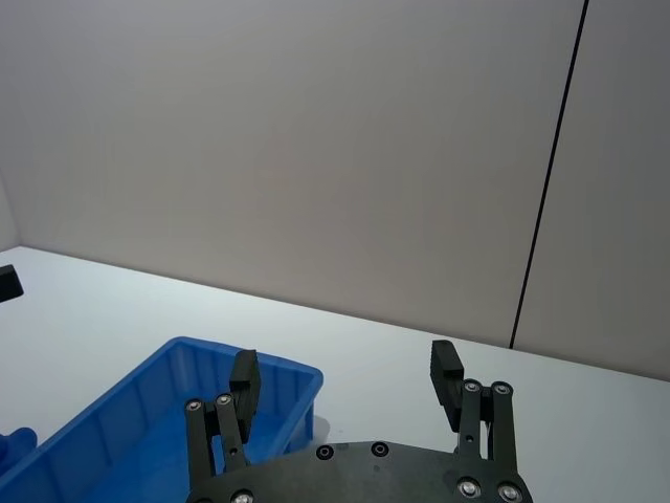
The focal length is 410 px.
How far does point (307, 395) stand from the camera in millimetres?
376

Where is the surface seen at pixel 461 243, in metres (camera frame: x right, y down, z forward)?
(0.170, -0.011, 0.543)

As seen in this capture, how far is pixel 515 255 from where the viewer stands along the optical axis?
524 mm

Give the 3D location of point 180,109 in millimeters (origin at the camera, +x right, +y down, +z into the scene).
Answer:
(-228, -214, 616)

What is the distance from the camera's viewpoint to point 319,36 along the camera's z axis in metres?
0.510

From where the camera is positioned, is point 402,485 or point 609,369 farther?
point 609,369

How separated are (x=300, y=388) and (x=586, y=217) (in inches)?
14.93

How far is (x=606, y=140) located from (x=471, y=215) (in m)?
0.163

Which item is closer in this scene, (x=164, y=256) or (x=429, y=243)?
(x=429, y=243)

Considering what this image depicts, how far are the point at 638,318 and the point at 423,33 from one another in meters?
0.427

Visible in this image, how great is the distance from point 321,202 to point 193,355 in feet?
0.888

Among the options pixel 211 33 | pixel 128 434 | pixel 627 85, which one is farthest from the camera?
pixel 211 33

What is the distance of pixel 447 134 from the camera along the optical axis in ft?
1.641

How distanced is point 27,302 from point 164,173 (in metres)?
0.299

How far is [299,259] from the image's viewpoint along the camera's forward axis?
63.9cm

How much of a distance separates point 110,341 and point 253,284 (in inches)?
8.85

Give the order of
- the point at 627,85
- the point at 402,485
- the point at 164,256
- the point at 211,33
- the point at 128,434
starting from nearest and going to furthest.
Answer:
the point at 402,485 < the point at 128,434 < the point at 627,85 < the point at 211,33 < the point at 164,256

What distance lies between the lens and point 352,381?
1.634 feet

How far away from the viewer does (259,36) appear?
0.536 meters

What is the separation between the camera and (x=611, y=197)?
1.514 feet

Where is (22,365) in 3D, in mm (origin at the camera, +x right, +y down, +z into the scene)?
(-391, 143, 515)

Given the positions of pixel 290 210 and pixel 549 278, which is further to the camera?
pixel 290 210

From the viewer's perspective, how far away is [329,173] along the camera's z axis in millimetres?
572
